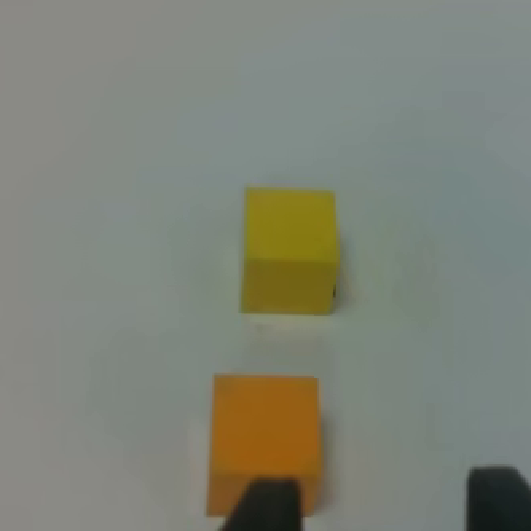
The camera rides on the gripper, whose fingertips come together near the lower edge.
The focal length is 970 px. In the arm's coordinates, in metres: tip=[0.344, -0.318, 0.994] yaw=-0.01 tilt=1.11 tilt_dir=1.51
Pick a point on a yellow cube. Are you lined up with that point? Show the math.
Yellow cube: pixel (291, 249)
Where the gripper would land if it went straight down: below the image
Error right in the image ≈ 0.005 m
Error up in the image ≈ 0.218 m
Image right, in the arm's axes = (cos(yaw), sin(yaw)) = (cos(-0.01), sin(-0.01)) = (1.000, -0.010)
Image up, in the arm's axes = (-sin(yaw), cos(yaw)) = (0.010, 1.000)
Move = error right × image right + error up × image up = 0.005 × (1.000, -0.010) + 0.218 × (0.010, 1.000) = (0.007, 0.218) m
Goal = tip + move = (0.344, -0.318) + (0.007, 0.218) = (0.351, -0.100) m
Distance to move = √(0.007² + 0.218²) = 0.218 m
Lined up (within 0.02 m)? 0.218 ≥ 0.02, so no
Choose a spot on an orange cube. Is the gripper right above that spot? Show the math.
Orange cube: pixel (265, 440)
Where the gripper would land if it went straight down: below the image
Error right in the image ≈ -0.003 m
Error up in the image ≈ 0.131 m
Image right, in the arm's axes = (cos(yaw), sin(yaw)) = (cos(-0.01), sin(-0.01)) = (1.000, -0.010)
Image up, in the arm's axes = (-sin(yaw), cos(yaw)) = (0.010, 1.000)
Move = error right × image right + error up × image up = -0.003 × (1.000, -0.010) + 0.131 × (0.010, 1.000) = (-0.002, 0.131) m
Goal = tip + move = (0.344, -0.318) + (-0.002, 0.131) = (0.342, -0.187) m
Distance to move = √((-0.002)² + 0.131²) = 0.131 m
Lined up (within 0.02 m)? 0.131 ≥ 0.02, so no
